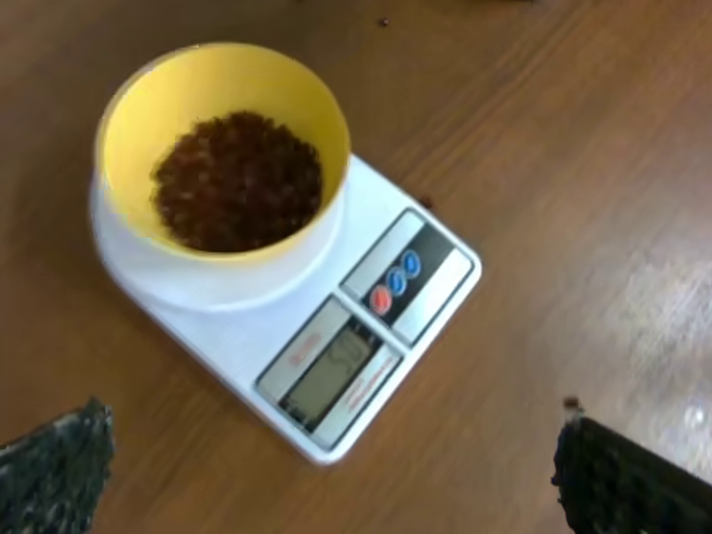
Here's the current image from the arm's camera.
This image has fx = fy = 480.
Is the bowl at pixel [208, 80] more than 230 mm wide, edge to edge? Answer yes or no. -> No
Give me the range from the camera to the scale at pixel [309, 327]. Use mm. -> 271 mm
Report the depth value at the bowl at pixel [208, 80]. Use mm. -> 265 mm
